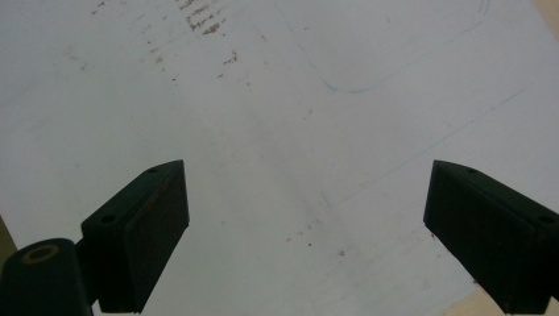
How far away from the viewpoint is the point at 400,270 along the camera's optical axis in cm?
24.4

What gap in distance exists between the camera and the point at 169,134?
0.25 m

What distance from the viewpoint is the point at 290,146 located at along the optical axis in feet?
0.82

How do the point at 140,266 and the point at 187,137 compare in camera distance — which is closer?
the point at 140,266

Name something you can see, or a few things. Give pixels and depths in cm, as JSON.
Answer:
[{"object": "white sheet", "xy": [264, 132], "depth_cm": 25.2}]

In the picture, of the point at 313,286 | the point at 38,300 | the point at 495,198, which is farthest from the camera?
the point at 313,286

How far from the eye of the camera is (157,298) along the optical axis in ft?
0.79

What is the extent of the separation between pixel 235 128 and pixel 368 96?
0.399ft

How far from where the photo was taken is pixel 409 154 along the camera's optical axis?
9.89 inches

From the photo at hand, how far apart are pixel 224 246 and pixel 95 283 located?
0.617 feet

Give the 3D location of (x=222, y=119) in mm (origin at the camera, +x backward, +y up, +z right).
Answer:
(-253, 35, -50)

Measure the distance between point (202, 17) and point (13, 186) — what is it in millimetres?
223

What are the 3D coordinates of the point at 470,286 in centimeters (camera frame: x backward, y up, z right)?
(-24.3, -11.0, 16.4)

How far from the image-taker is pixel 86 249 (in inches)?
2.43

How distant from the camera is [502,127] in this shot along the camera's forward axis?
0.25m

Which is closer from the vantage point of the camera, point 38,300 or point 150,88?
point 38,300

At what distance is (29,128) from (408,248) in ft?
1.14

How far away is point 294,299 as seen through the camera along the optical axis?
0.24 metres
